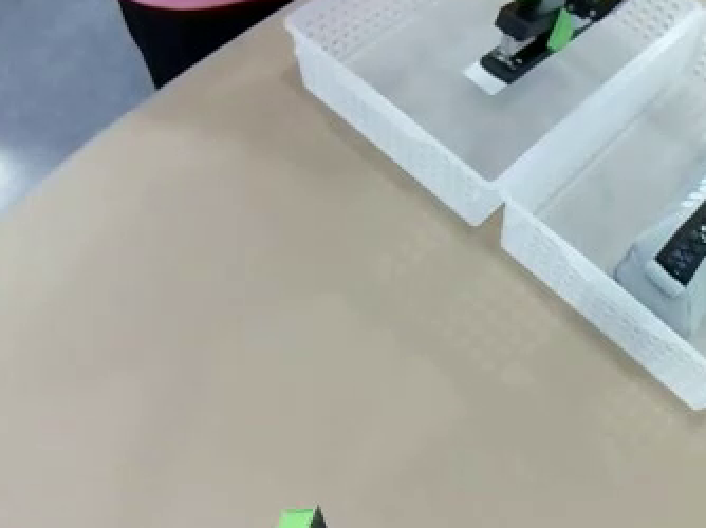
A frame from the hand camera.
The camera is separated from the spot at x=537, y=514 by 47.4 centimeters.
Of the spot at x=311, y=89 and the spot at x=649, y=429, the one nearer the lens is the spot at x=649, y=429.
The spot at x=66, y=60 is at a depth of 185.0 centimeters.
